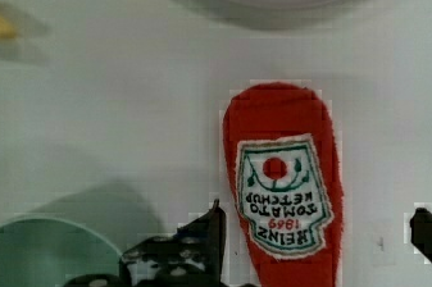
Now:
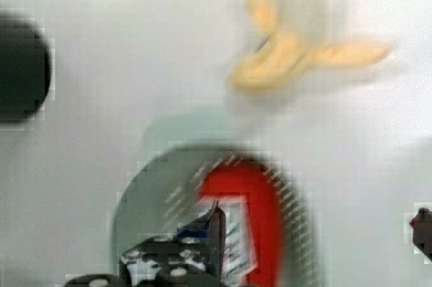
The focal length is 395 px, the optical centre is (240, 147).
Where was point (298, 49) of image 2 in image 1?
out of view
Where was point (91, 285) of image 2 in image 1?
on the gripper
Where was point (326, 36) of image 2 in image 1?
out of view
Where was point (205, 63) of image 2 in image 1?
out of view
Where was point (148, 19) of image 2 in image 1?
out of view
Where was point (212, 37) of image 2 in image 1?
out of view
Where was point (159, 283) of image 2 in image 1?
on the gripper
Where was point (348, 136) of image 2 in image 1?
out of view
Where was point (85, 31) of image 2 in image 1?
out of view
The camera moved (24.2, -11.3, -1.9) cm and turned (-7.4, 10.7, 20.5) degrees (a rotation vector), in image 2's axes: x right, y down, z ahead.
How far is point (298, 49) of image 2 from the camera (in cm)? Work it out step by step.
In image 1: out of view, so can't triangulate
Depth by eye ~ 35.3 cm
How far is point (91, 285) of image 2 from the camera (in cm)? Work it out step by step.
In image 1: it moves with the camera, so can't triangulate
Depth by eye ~ 9.5 cm
